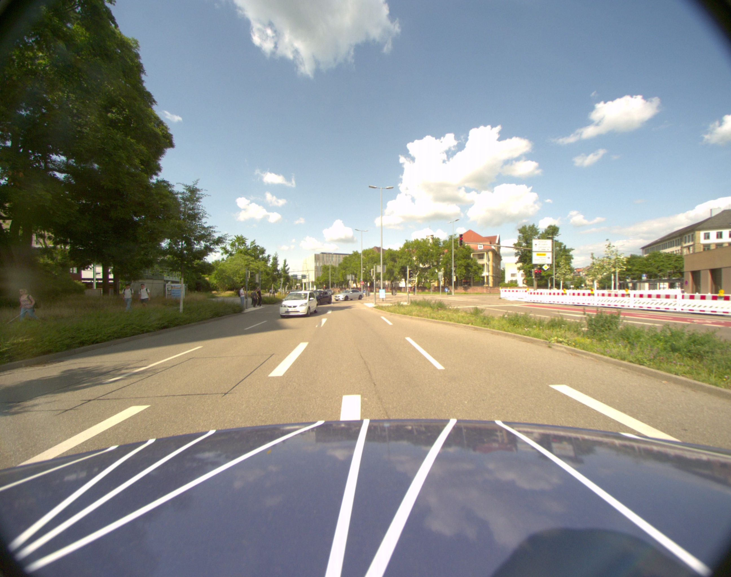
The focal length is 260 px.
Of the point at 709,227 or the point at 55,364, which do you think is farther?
the point at 709,227

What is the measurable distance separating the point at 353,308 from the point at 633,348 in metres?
16.6

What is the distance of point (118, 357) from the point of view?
7005 mm

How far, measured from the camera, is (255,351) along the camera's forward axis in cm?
724

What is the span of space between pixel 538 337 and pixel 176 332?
43.9 feet

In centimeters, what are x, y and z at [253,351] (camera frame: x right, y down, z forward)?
(-319, 169, 722)

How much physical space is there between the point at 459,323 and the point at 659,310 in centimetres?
1401

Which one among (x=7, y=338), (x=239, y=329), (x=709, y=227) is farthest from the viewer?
(x=709, y=227)

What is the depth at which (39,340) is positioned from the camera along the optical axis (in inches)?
254

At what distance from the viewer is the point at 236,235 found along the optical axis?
6612 centimetres

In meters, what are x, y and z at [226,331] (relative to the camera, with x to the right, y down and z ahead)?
(-6.00, 1.71, 10.93)

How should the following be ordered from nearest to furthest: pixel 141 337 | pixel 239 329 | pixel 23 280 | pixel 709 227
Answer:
1. pixel 141 337
2. pixel 239 329
3. pixel 23 280
4. pixel 709 227

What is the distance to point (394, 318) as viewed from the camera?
13640mm

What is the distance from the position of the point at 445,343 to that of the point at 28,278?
2488 cm

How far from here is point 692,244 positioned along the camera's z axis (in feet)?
257

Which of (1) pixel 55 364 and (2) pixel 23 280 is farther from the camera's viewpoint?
(2) pixel 23 280

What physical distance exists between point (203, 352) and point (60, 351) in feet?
11.2

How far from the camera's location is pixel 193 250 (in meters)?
12.1

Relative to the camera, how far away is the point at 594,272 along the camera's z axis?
3035 centimetres

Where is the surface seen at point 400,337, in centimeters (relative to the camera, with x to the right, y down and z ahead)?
(109, 153, 847)

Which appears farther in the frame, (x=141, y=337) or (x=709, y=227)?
(x=709, y=227)

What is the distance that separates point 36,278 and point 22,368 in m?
22.1

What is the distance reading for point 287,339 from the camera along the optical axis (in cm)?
881
